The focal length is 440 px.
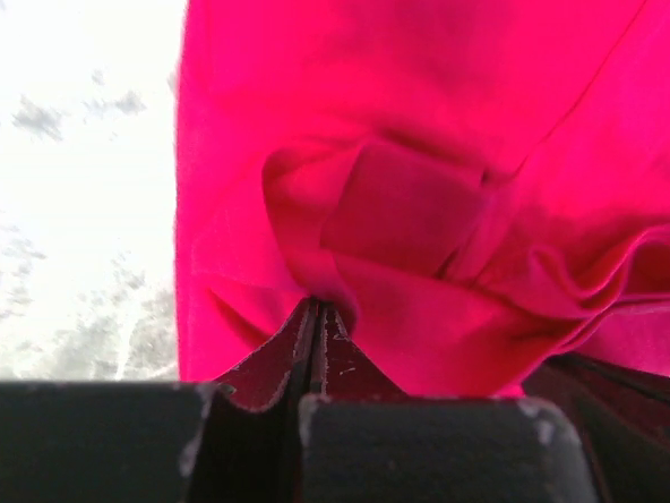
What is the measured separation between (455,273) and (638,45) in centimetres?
9.2

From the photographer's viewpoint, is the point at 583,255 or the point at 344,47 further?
the point at 583,255

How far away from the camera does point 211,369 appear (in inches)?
6.64

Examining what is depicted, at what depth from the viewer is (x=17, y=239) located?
0.493 ft

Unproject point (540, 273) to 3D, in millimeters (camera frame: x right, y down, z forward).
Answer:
(74, 8, 158)

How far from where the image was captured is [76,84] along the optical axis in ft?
0.43

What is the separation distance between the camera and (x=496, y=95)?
13.9cm

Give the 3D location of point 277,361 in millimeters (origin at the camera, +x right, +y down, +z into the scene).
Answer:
(-12, 23, 91)

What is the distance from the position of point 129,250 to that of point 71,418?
0.449ft

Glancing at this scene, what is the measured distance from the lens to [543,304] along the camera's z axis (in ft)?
0.52

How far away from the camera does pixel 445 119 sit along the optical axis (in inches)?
5.52

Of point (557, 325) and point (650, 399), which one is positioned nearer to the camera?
point (650, 399)

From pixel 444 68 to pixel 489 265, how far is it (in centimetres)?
7.2

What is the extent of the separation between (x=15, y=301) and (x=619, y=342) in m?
0.23

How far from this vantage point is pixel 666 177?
0.16 metres

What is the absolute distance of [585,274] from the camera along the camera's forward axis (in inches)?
6.31

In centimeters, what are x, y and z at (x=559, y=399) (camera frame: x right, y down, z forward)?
(8.0, 5.3, 15.6)

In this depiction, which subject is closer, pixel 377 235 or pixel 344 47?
pixel 344 47

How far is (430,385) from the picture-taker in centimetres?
16.8

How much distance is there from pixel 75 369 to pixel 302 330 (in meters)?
0.12

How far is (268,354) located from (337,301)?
0.06 metres
